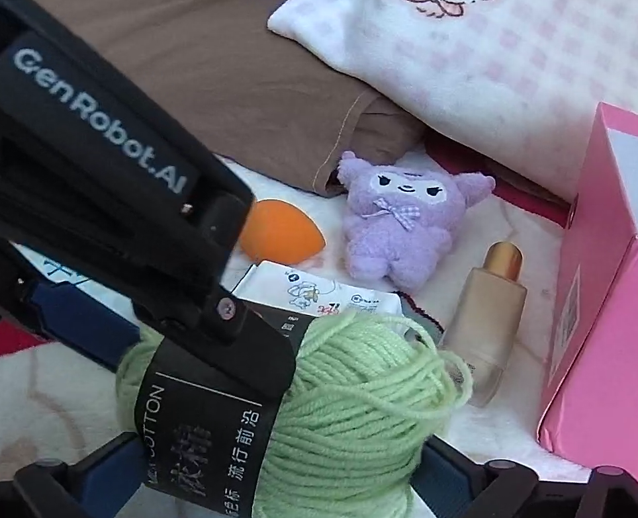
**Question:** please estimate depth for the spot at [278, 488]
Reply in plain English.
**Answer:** The spot at [278, 488] sits 5 inches from the camera.

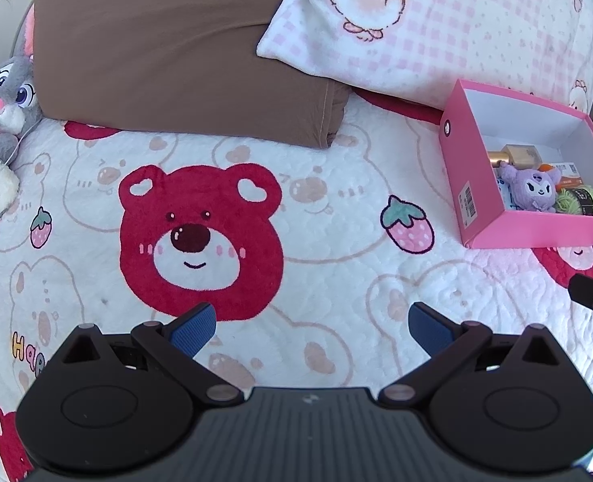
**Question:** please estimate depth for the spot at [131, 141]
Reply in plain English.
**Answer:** The spot at [131, 141] sits 17 inches from the camera.

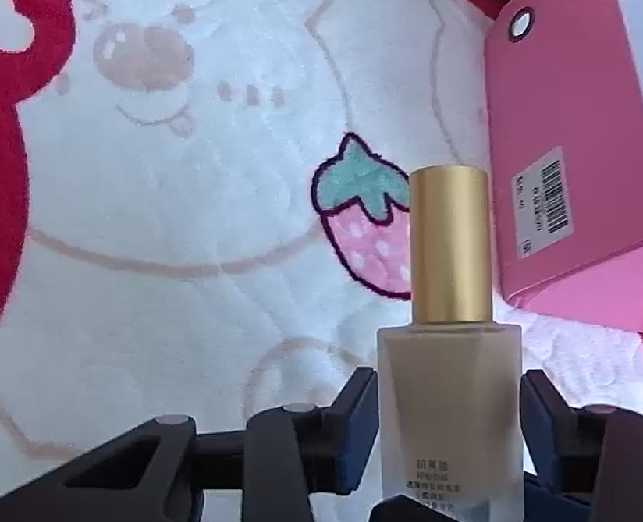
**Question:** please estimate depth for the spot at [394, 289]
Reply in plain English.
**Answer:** The spot at [394, 289] sits 10 inches from the camera.

